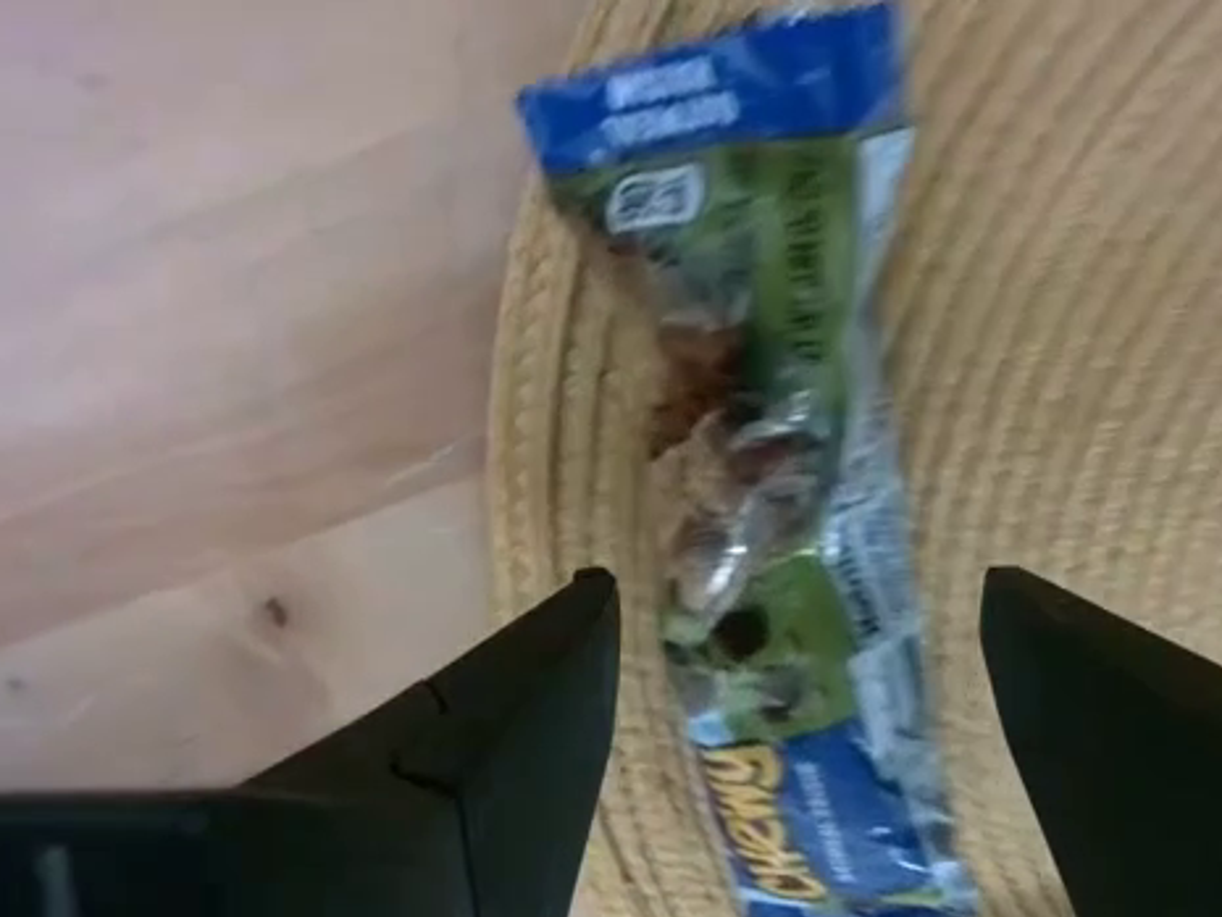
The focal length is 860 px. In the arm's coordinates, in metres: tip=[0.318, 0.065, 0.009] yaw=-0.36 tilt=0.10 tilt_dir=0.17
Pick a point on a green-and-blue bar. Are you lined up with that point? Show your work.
Green-and-blue bar: pixel (787, 500)
Where the gripper would land: (821, 606)
Offset right in the picture ≈ -0.005 m
Offset up in the picture ≈ 0.015 m
Picture right, in the arm's axes = (cos(yaw), sin(yaw)) = (cos(-0.36), sin(-0.36)) = (0.936, -0.352)
Picture up, in the arm's axes = (-sin(yaw), cos(yaw)) = (0.352, 0.936)
Move = offset right · picture right + offset up · picture up = -0.005 · (0.936, -0.352) + 0.015 · (0.352, 0.936) = (0.001, 0.016) m
Target = tip + move = (0.318, 0.065) + (0.001, 0.016) = (0.319, 0.081) m
Length of the move = √(0.001² + 0.016²) = 0.016 m
Lined up (within 0.02 m)? 0.016 < 0.02, so yes
